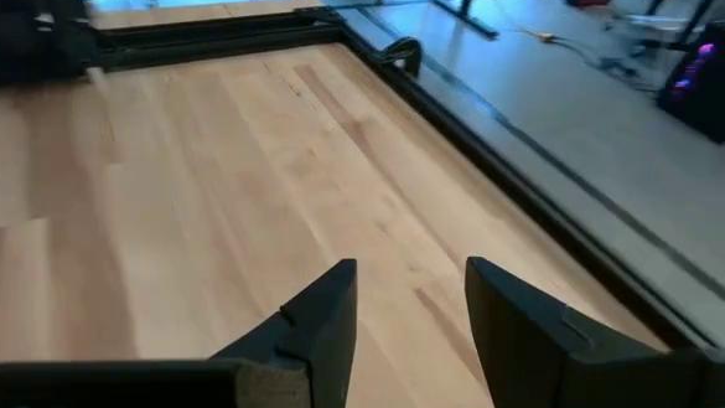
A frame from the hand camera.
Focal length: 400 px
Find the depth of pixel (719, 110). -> 222.0 cm
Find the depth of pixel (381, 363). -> 25.5 cm
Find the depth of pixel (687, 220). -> 174.3 cm
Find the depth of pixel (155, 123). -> 41.1 cm
